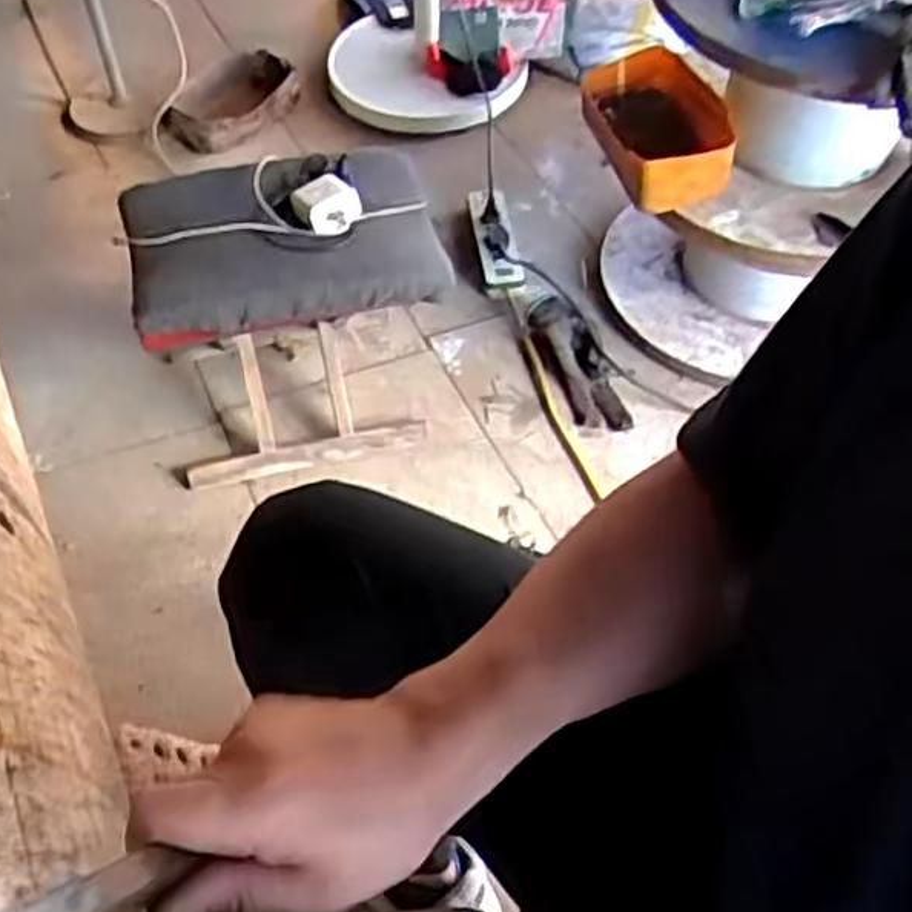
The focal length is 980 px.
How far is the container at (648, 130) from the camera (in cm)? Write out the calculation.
Opposite edges: (628, 54), (701, 203)
Actual size ≈ 18.9 cm
Apparent size = √((701 - 628)² + (203 - 54)²) = 166 px
Distance = focal length × actual size / apparent size = 980 × 18.9 / 166 = 111.6 cm
